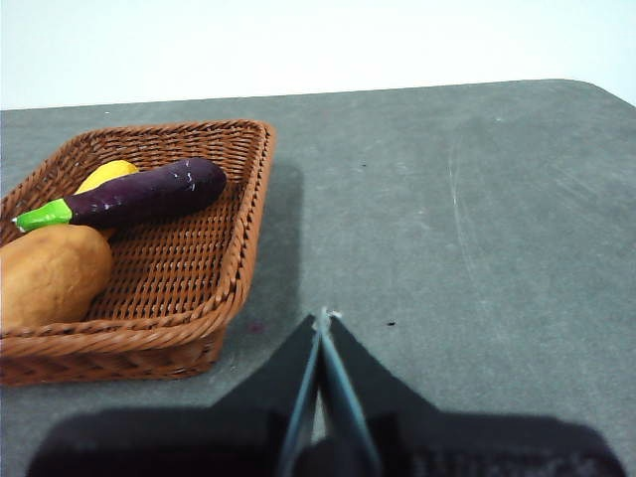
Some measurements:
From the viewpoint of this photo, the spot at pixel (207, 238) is 37 cm away.
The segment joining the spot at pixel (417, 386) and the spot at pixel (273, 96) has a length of 58 cm.
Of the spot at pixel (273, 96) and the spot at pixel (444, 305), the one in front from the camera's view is the spot at pixel (444, 305).
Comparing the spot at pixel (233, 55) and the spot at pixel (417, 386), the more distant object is the spot at pixel (233, 55).
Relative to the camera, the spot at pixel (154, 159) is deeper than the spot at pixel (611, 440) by 22 cm.
